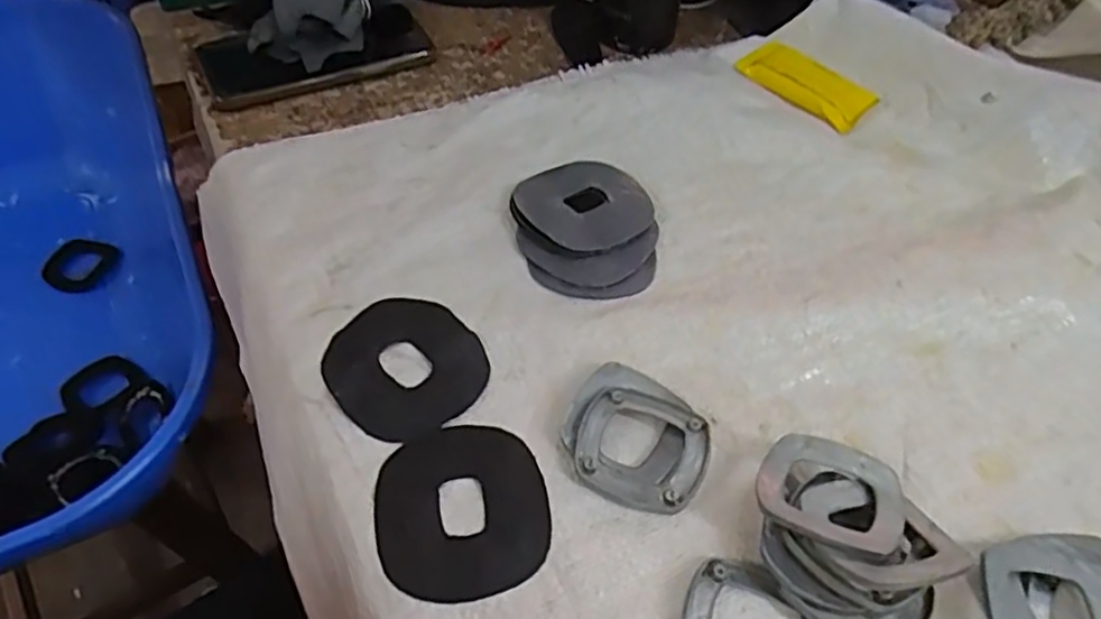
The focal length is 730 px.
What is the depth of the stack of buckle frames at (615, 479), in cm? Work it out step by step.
Endpoints: (572, 403), (702, 481)
Physical span ≈ 7.4 cm
Apparent span = √((702 - 572)² + (481 - 403)²) = 152 px
Depth = focal length · physical span / apparent span = 730 · 7.4 / 152 = 35.5 cm
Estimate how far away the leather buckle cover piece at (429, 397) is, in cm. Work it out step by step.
Endpoints: (345, 415), (462, 322)
Physical span ≈ 7.8 cm
Apparent span = √((462 - 345)² + (415 - 322)²) = 149 px
Depth = focal length · physical span / apparent span = 730 · 7.8 / 149 = 38.2 cm
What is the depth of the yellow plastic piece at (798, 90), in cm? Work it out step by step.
Endpoints: (750, 52), (860, 117)
Physical span ≈ 9.6 cm
Apparent span = √((860 - 750)² + (117 - 52)²) = 128 px
Depth = focal length · physical span / apparent span = 730 · 9.6 / 128 = 54.8 cm
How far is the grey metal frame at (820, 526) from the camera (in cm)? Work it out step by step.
Endpoints: (759, 468), (905, 521)
Physical span ≈ 6.9 cm
Apparent span = √((905 - 759)² + (521 - 468)²) = 155 px
Depth = focal length · physical span / apparent span = 730 · 6.9 / 155 = 32.5 cm
